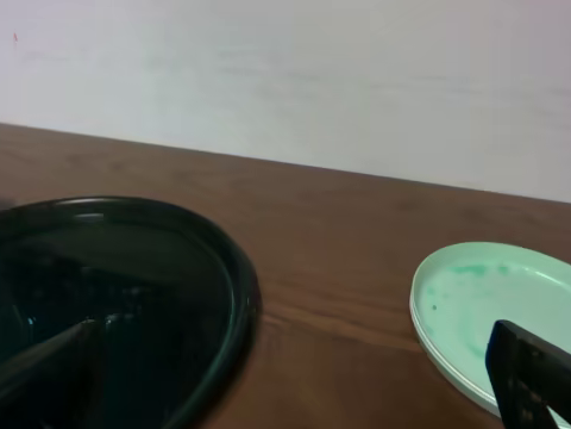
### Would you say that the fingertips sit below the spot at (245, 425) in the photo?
no

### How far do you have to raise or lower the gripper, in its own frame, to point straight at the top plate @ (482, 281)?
down 0.139 m

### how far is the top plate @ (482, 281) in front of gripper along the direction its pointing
approx. 0.233 m

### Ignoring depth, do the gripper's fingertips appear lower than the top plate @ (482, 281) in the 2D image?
yes

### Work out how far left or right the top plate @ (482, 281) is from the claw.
right 0.180 m

